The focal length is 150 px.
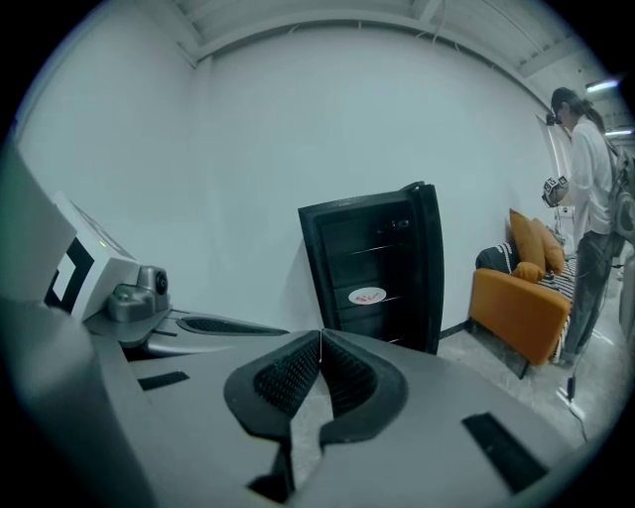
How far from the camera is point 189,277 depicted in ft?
2.714

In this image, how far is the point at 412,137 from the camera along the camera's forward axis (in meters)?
0.661

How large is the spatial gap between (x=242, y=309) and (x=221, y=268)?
0.290 meters

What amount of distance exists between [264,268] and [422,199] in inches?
31.31

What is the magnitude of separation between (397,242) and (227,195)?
2.970 ft

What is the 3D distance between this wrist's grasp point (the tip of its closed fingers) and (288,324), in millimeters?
902

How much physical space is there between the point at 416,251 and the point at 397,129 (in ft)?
2.456

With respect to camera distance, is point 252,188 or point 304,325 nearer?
point 252,188

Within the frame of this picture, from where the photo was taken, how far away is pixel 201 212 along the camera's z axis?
76.1cm

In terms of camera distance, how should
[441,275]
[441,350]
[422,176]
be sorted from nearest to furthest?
[441,275]
[422,176]
[441,350]

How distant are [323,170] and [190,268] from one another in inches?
40.90

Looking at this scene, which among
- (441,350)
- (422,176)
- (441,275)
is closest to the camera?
(441,275)

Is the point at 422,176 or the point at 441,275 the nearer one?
the point at 441,275

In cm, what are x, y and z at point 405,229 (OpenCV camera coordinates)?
(30.8, -8.6, 48.9)

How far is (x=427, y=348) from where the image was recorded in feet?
1.472

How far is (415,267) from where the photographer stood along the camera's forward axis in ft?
1.576

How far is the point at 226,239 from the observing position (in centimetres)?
79.0

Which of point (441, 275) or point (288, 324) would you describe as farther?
point (288, 324)

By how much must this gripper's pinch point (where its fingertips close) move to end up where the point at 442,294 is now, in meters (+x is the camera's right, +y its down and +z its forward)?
(0.404, 0.078, 0.290)

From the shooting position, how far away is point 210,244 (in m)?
0.794

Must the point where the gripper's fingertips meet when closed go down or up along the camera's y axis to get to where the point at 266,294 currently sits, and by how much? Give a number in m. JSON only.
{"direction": "down", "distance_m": 0.189}

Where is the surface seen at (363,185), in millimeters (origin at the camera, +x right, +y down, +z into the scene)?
(233, -360, 728)

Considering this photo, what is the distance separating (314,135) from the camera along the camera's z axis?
685 millimetres

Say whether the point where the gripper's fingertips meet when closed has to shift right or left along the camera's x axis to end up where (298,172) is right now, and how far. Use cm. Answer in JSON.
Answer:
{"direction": "left", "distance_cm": 10.2}

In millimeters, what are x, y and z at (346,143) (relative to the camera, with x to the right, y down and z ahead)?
(148, -590, 688)

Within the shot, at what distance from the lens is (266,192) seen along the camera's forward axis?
74.6cm

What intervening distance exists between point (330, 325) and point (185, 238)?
3.354 feet
